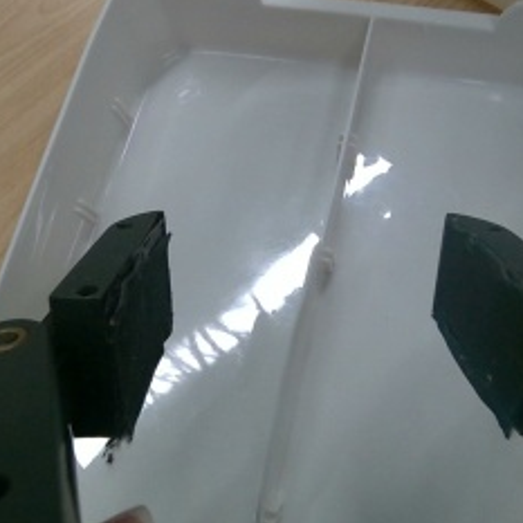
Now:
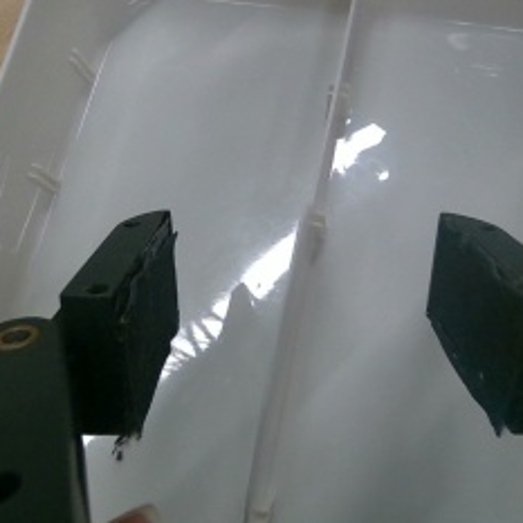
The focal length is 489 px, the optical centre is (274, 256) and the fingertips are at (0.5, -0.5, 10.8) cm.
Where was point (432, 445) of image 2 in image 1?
[439, 453]
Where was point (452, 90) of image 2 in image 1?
[451, 138]
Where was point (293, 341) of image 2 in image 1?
[301, 354]
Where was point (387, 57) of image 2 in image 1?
[393, 106]
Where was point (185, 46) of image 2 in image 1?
[213, 94]
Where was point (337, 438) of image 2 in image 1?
[344, 445]
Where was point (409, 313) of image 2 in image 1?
[416, 328]
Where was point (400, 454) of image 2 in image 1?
[407, 460]
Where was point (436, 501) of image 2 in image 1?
[442, 505]
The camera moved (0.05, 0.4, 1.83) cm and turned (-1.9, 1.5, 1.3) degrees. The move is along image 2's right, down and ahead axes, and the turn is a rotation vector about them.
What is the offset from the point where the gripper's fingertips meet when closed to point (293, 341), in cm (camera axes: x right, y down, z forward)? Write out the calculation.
Match in image 1: (301, 354)
Lens distortion: small
With the camera's turn undone = (301, 354) rotated by (1.9, -1.5, -1.3) degrees = (290, 337)
Disparity in y = 337 - 341 = -4 px, too small to triangulate
Estimated depth ~ 13.6 cm
Right of the camera = (x - centre x) * depth / focal length = (293 - 274) * 13.6 / 489 = 0.5 cm
Down from the camera = (y - centre y) * depth / focal length = (341 - 256) * 13.6 / 489 = 2.4 cm
From the fingertips = (right, down, depth) - fingertips = (0.5, 2.4, 13.6) - (0.5, -0.5, 10.8) = (0.0, 2.9, 2.8) cm
If I closed now, would that point be between the fingertips? no
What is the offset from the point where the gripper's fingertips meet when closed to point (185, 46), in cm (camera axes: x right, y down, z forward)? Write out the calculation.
Match in image 1: (213, 94)
Lens distortion: small
With the camera's turn undone = (213, 94) rotated by (1.9, -1.5, -1.3) degrees = (195, 77)
Disparity in y = 77 - 46 = 31 px
Pixels from centre = 77 - 256 = -179 px
Depth = (focal length * move down - pixels from centre * move ahead) / disparity = (489 * 0.4 - (-179) * 1.83) / 31 = (195.6 - (-327.57)) / 31 = 523.17 / 31 = 16.9 cm
Right of the camera = (x - centre x) * depth / focal length = (185 - 274) * 16.9 / 489 = -3.1 cm
Down from the camera = (y - centre y) * depth / focal length = (46 - 256) * 16.9 / 489 = -7.3 cm
From the fingertips = (right, down, depth) - fingertips = (-3.1, -7.3, 16.9) - (0.5, -0.5, 10.8) = (-3.6, -6.8, 6.1) cm
If I closed now, would that point be between the fingertips? no
